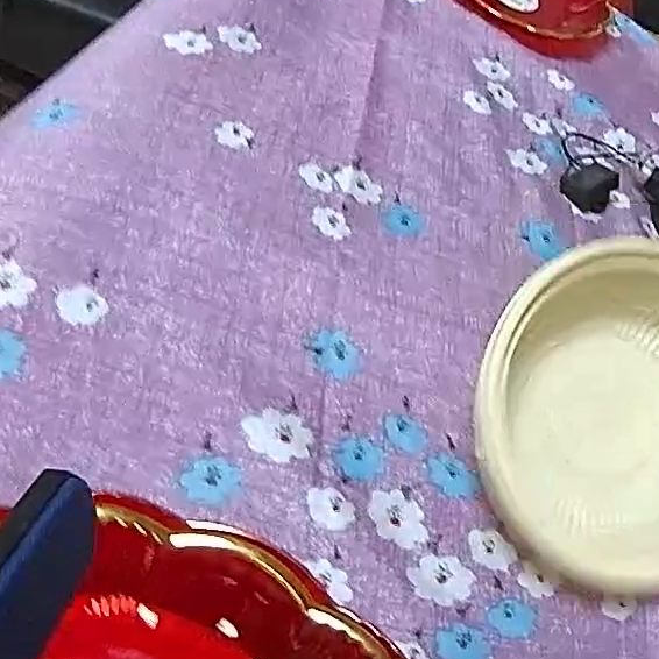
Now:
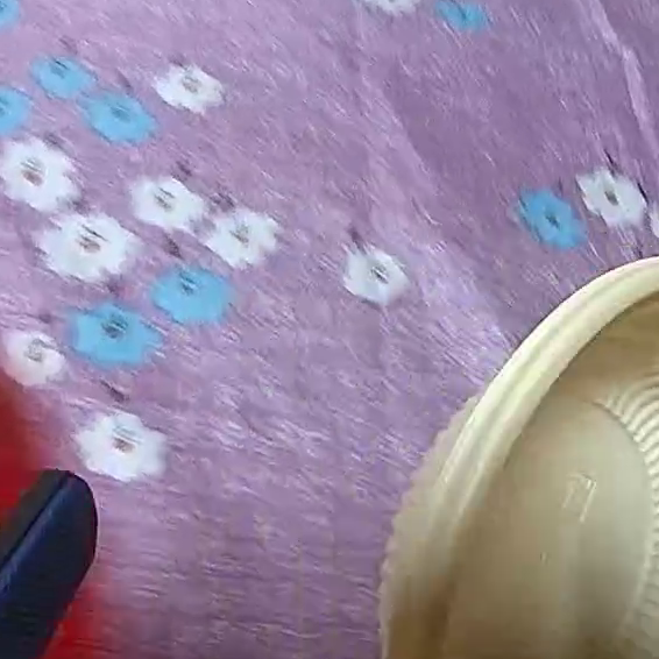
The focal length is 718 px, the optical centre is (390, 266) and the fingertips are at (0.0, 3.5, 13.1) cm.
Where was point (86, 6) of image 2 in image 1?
[413, 366]
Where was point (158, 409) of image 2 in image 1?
out of view
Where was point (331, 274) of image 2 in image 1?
[593, 603]
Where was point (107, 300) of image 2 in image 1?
[458, 621]
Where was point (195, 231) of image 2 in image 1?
[511, 571]
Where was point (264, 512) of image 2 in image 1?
out of view
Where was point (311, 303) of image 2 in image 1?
[582, 623]
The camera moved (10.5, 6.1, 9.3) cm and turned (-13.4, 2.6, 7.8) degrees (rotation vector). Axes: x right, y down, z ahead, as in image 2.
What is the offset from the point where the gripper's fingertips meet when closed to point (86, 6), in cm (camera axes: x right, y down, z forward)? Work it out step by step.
Same point in image 1: (413, 366)
Lens distortion: too large to triangulate
Depth ≈ 22.6 cm
Right of the camera ≈ -10.8 cm
Down from the camera ≈ -9.2 cm
From the fingertips = (right, down, depth) - fingertips = (-10.8, -9.2, 22.6) - (0.0, 3.5, 13.1) = (-10.8, -12.7, 9.5) cm
Between the fingers? no
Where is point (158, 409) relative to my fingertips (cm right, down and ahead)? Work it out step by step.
Same point in image 1: out of view, so can't triangulate
Depth ≈ 17.5 cm
Right of the camera ≈ -5.9 cm
Down from the camera ≈ 3.7 cm
From the fingertips = (right, down, depth) - fingertips = (-5.9, 3.7, 17.5) - (0.0, 3.5, 13.1) = (-5.9, 0.2, 4.4) cm
Between the fingers? no
